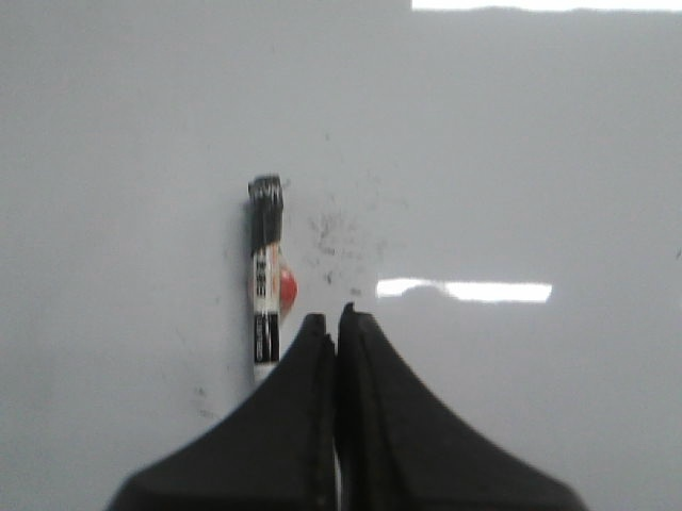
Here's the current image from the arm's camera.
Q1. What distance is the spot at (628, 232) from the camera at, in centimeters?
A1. 34.8 centimeters.

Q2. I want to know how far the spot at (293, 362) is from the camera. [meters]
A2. It's 0.098 meters away.

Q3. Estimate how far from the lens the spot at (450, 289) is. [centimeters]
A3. Close to 33.7 centimeters.

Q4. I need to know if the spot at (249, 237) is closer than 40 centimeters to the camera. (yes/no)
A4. yes

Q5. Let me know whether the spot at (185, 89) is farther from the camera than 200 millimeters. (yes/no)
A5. yes

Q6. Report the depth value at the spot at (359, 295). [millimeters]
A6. 333 millimeters or so.

